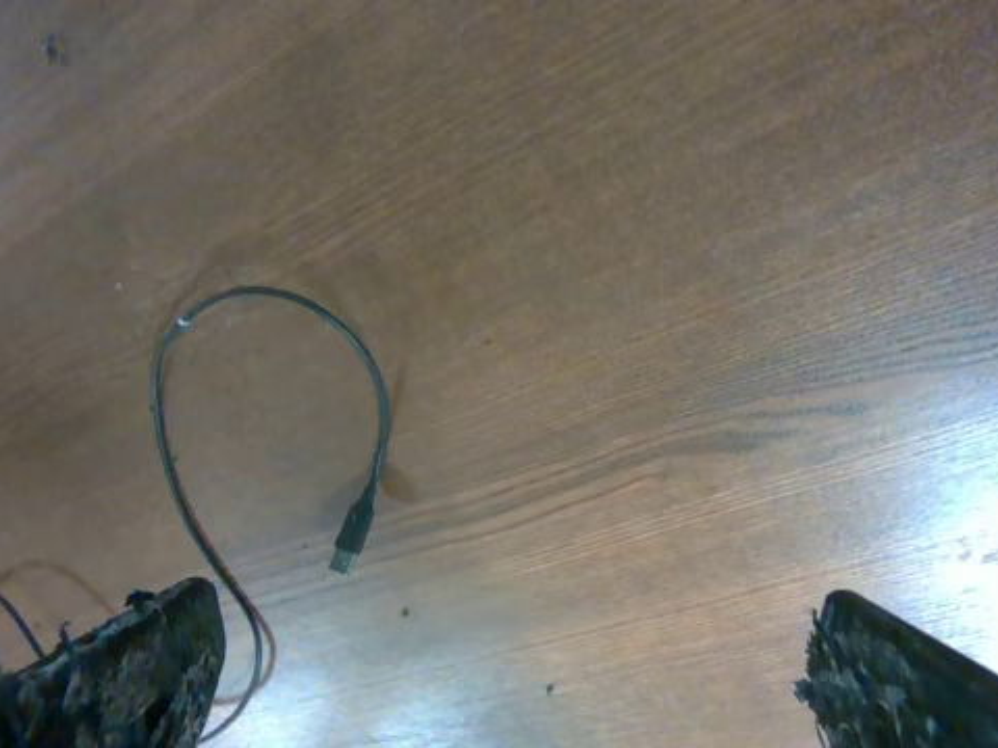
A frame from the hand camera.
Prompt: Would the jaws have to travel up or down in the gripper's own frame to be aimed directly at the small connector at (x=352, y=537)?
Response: Down.

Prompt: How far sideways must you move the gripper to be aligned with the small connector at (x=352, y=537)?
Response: Left by 10.2 centimetres.

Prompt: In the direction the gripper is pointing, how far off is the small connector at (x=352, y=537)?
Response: 24.6 centimetres.

